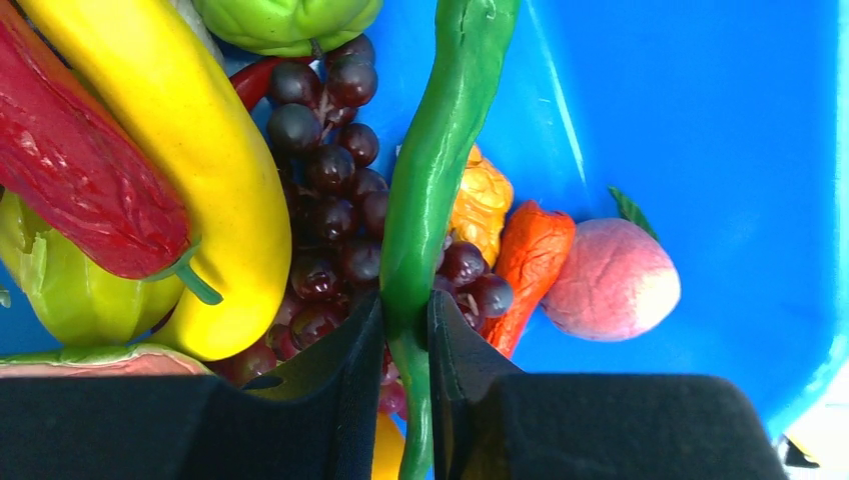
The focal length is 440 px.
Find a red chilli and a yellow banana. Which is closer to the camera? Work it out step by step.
Red chilli: pixel (80, 191), depth ≈ 9.7 cm
Yellow banana: pixel (200, 170), depth ≈ 12.0 cm
Comparison: 9.7 < 12.0
Closer to the camera: red chilli
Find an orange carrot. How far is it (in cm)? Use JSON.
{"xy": [531, 255], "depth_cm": 23.0}
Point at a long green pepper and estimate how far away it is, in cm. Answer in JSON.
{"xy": [431, 191], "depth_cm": 11.6}
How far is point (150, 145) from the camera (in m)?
0.112
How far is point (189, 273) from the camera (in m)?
0.125
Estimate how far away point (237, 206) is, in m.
0.130
